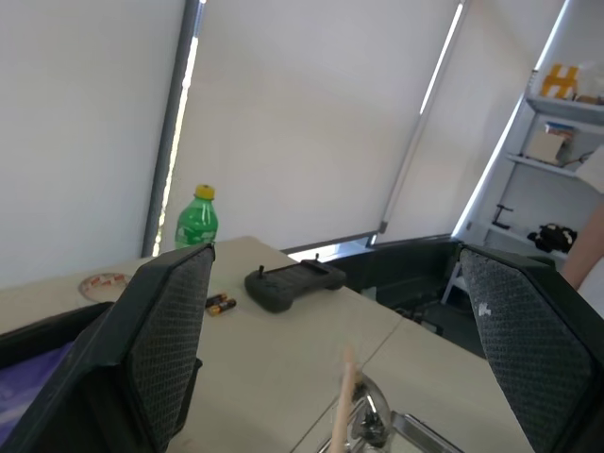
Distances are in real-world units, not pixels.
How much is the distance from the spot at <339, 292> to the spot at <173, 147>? About 49.5 cm
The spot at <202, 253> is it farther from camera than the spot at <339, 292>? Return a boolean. False
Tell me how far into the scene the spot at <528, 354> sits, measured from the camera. About 7.4 cm
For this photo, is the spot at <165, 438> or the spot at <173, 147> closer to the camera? The spot at <165, 438>
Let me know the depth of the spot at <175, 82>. About 79.6 cm
